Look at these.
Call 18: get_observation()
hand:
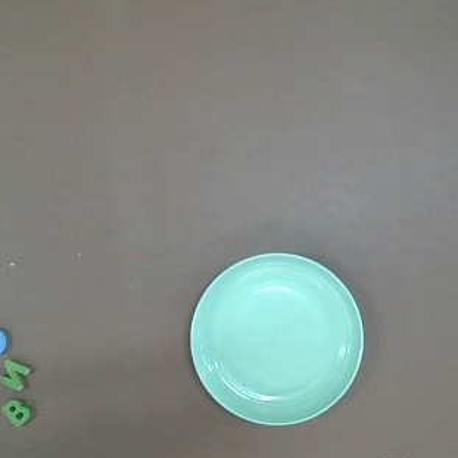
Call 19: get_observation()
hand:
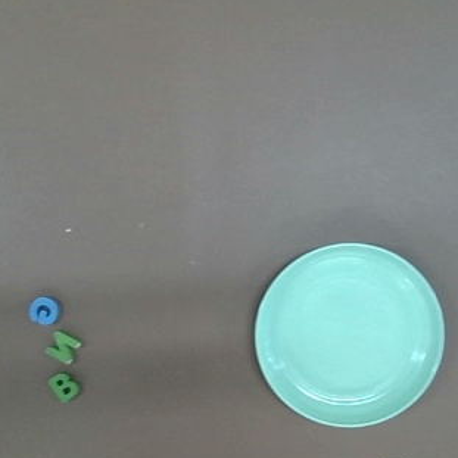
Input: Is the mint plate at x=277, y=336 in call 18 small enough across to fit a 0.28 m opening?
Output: Yes.
